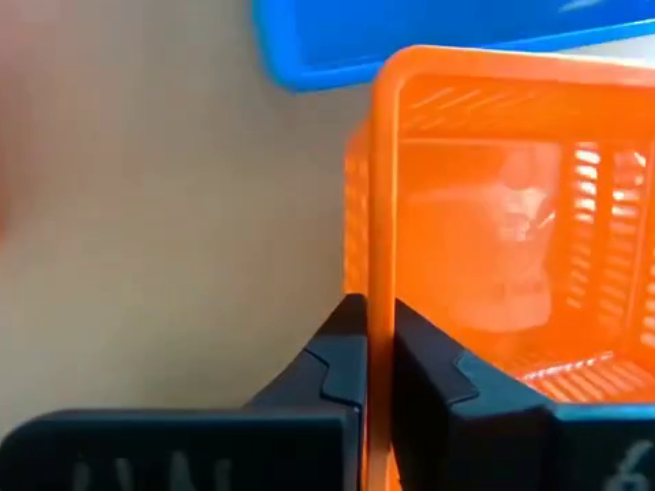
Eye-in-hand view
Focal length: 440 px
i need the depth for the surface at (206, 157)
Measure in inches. 8.8
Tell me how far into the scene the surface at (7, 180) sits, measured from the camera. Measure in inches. 8.1
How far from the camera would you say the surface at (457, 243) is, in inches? 7.9
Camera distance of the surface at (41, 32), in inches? 7.7
